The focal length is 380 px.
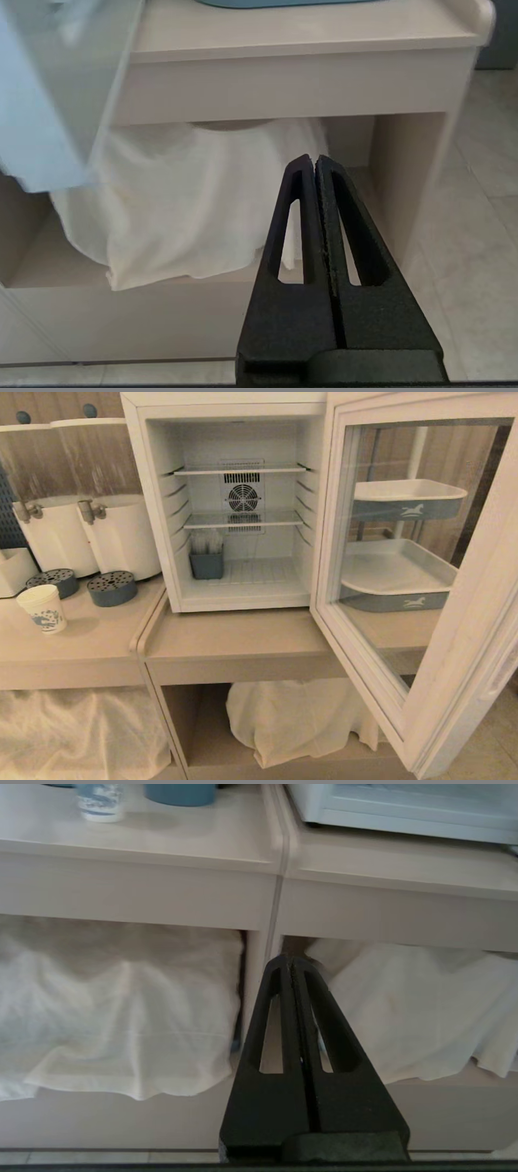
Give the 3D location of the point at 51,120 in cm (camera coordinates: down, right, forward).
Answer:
(-4.0, -11.2, 21.7)

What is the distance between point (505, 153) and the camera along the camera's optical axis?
154.3 centimetres

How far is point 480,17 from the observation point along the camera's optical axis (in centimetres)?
40.4

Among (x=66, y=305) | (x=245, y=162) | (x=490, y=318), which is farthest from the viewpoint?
(x=490, y=318)

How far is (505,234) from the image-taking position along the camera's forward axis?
1.27 m

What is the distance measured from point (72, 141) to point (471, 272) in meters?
1.27

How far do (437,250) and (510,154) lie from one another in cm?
64.4

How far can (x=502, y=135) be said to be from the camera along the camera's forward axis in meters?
1.62

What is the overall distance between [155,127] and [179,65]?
22.2 centimetres

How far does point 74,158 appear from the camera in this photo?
23.5cm

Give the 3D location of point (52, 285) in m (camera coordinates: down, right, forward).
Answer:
(0.188, -0.421, 0.821)

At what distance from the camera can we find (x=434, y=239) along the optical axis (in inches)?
50.41

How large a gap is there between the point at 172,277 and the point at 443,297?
32.32 inches

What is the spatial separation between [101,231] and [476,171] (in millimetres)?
1381

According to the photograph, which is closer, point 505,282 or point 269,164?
point 269,164

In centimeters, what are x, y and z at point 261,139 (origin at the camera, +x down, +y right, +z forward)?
(-9.1, 0.5, 64.4)

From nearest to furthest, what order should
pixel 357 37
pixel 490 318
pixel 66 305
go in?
pixel 357 37 < pixel 66 305 < pixel 490 318

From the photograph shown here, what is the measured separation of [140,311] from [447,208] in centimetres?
109.2

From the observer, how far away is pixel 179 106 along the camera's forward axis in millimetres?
503

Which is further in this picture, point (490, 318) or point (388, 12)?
point (490, 318)

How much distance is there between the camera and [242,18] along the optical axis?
1.628 ft

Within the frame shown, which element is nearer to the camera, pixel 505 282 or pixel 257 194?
pixel 257 194

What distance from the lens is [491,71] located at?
6.431 feet
